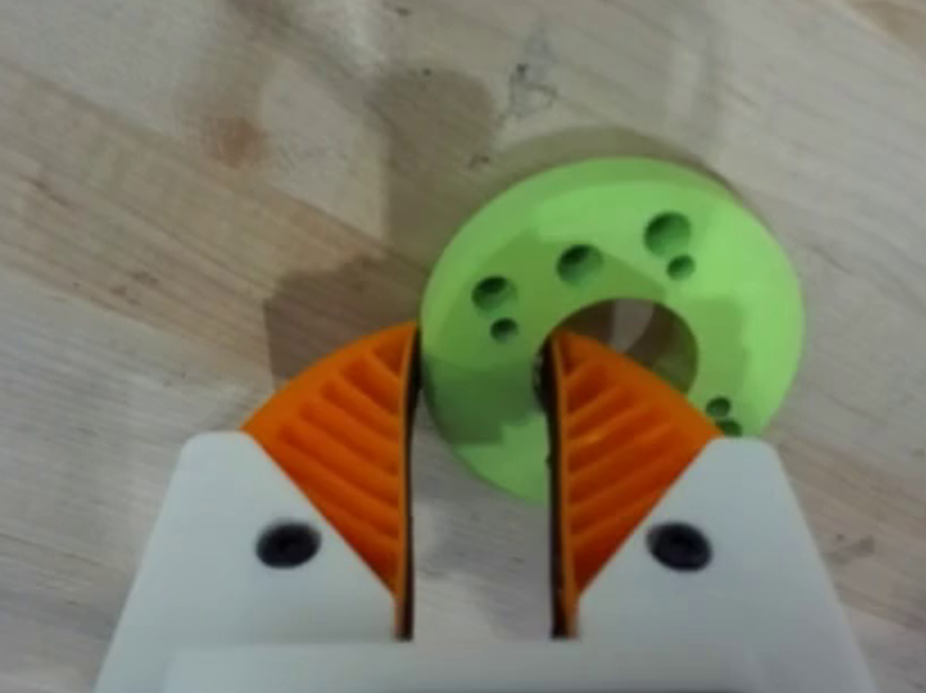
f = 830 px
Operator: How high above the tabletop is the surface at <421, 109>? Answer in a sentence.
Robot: Relative to the tabletop, the height of the surface at <421, 109> is 0.0 inches.
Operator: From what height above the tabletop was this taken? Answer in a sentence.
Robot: The lens's height over the tabletop is 6.9 inches.
